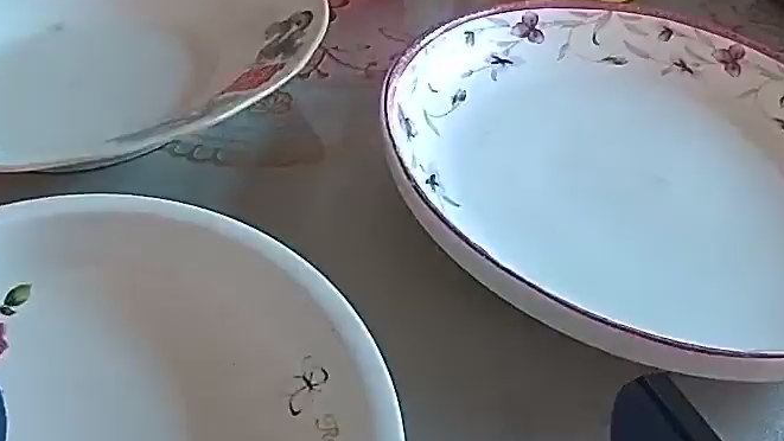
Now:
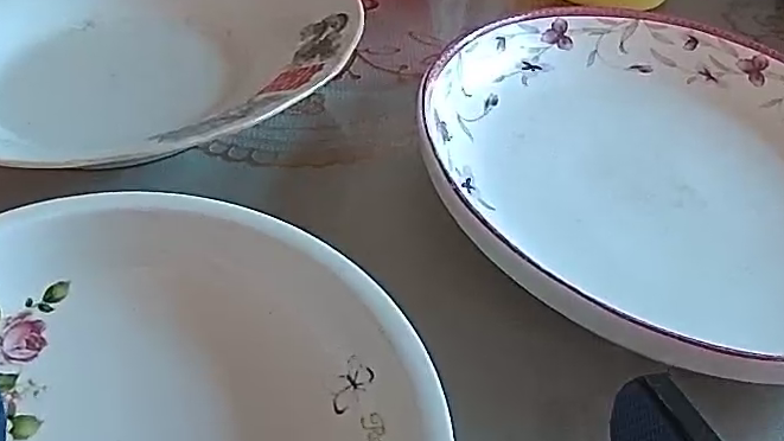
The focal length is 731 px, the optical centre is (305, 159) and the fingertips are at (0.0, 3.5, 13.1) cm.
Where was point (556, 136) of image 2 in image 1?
[525, 131]
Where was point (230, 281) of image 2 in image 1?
[186, 283]
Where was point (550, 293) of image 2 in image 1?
[512, 291]
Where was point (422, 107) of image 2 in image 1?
[385, 103]
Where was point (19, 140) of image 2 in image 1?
out of view
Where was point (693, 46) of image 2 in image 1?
[667, 37]
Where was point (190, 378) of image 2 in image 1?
[147, 381]
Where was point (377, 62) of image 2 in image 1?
[347, 59]
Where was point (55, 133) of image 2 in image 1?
[20, 136]
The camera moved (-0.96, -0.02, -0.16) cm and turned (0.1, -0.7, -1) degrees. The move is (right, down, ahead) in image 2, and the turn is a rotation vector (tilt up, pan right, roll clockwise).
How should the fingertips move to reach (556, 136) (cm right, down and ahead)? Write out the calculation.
In image 1: (525, 131)
Lens distortion: too large to triangulate
Depth ≈ 26.5 cm
Right of the camera ≈ 9.5 cm
Down from the camera ≈ -0.9 cm
Offset = (right, down, depth) - fingertips = (9.5, -0.9, 26.5) - (0.0, 3.5, 13.1) = (9.5, -4.4, 13.4) cm
Would the fingertips close on that exact spot? no
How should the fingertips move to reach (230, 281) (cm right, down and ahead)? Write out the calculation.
In image 1: (186, 283)
Lens distortion: small
Corrected for the turn = (186, 283) rotated by (-0.1, 0.7, 1) degrees = (193, 282)
Parallax in x = 193 - 230 = -37 px
Pixels from centre = 193 - 305 = -112 px
Depth = (focal length · move right - pixels from centre · move ahead) / parallax = (731 · (-0.96) - (-112) · (-0.16)) / (-37) = (-701.76 - 17.92) / (-37) = -719.68 / (-37) = 19.5 cm
Right of the camera = (x - centre x) · depth / focal length = (230 - 305) · 19.5 / 731 = -2.0 cm
Down from the camera = (y - centre y) · depth / focal length = (281 - 159) · 19.5 / 731 = 3.3 cm
Offset = (right, down, depth) - fingertips = (-2.0, 3.3, 19.5) - (0.0, 3.5, 13.1) = (-2.0, -0.2, 6.4) cm
Would the fingertips close on that exact spot? no
